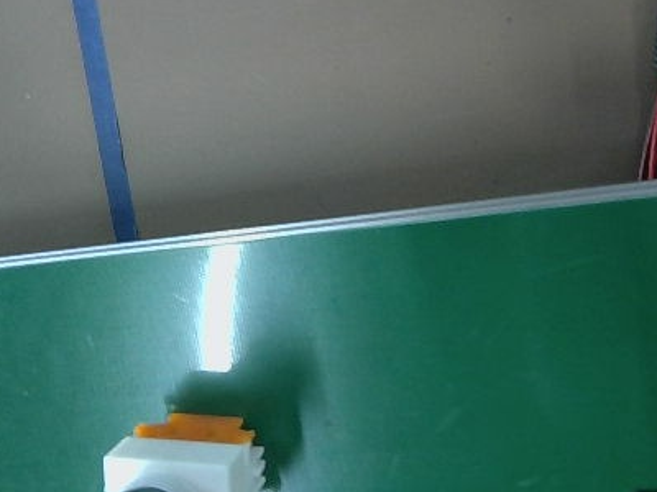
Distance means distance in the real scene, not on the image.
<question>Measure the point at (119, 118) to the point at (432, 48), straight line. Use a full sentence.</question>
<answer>The 3D distance between the point at (119, 118) and the point at (432, 48) comes to 12.7 cm.</answer>
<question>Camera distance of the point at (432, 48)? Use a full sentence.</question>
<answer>Seen from the camera, the point at (432, 48) lies at a depth of 27.4 cm.</answer>
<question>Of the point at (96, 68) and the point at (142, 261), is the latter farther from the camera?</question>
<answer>No</answer>
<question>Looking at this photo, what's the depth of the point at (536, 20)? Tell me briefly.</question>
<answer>The scene depth at the point at (536, 20) is 26.5 cm.</answer>
